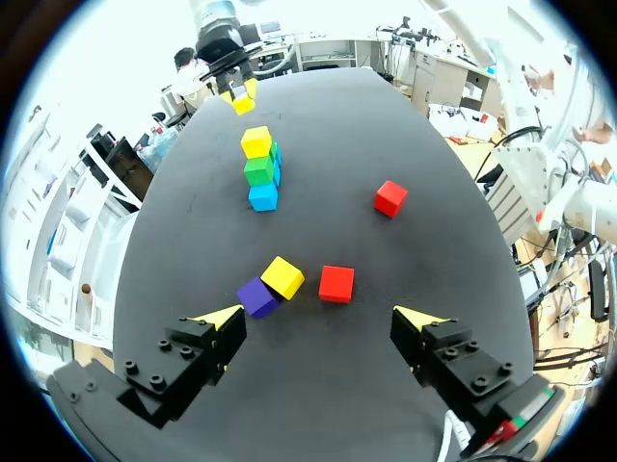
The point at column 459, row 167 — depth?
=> About 11 inches
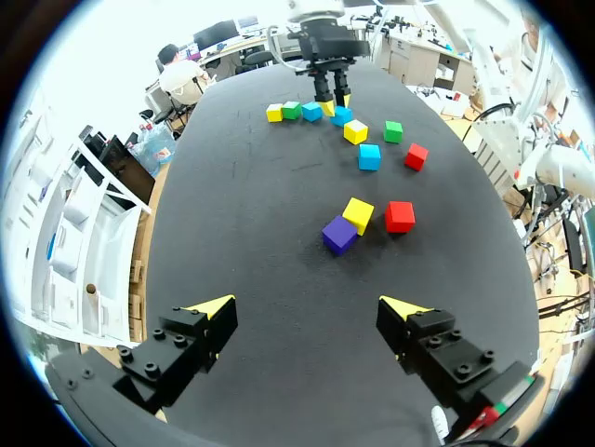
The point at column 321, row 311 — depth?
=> About 8 inches
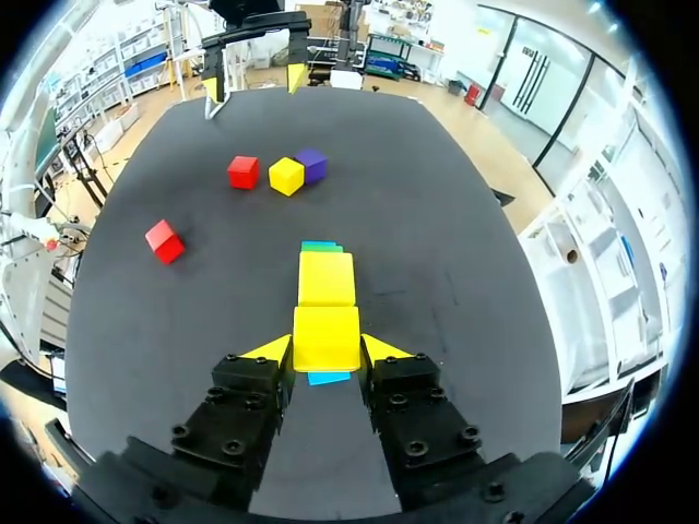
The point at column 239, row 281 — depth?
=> About 8 inches
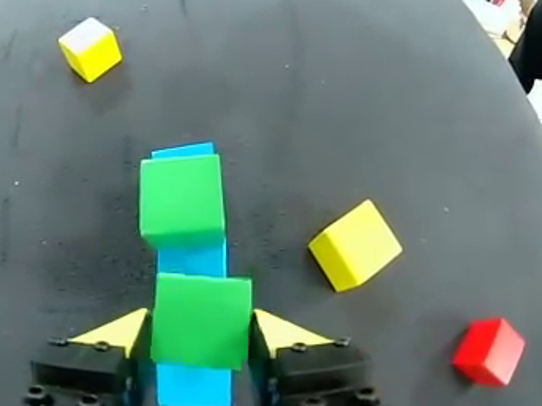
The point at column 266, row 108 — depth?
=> About 8 inches
